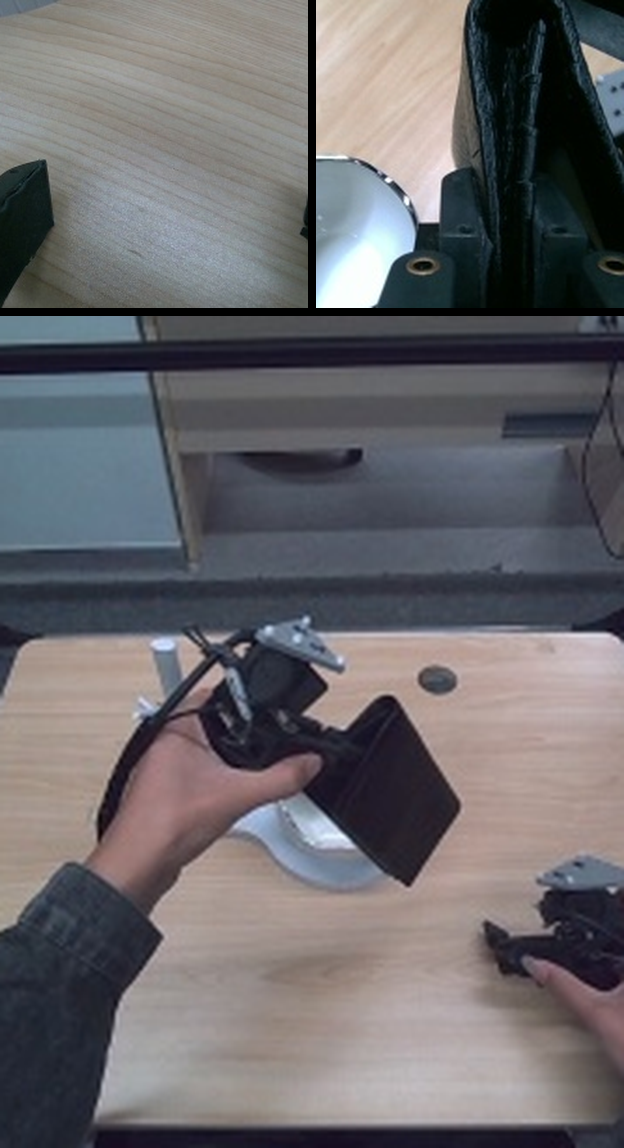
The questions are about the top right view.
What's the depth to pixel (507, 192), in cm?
~8.9 cm
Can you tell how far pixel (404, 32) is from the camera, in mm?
~472 mm
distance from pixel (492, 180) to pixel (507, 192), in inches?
~0.2 in
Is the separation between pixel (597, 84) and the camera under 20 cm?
no
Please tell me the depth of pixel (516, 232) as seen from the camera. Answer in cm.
~8.6 cm
